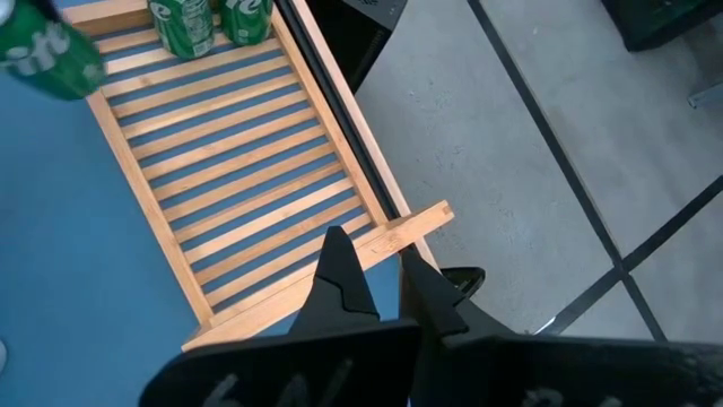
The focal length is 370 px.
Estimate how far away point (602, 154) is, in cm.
181.5
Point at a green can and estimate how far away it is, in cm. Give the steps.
Position in the image: (176, 24)
Opposite edges: (156, 29), (212, 29)
Size in pixels = 212 − 156 = 56 px
Physical size ≈ 5.9 cm
Depth = focal length × physical size / size in pixels = 370 × 5.9 / 56 = 39.0 cm
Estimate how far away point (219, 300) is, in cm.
41.0
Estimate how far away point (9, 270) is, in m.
0.361
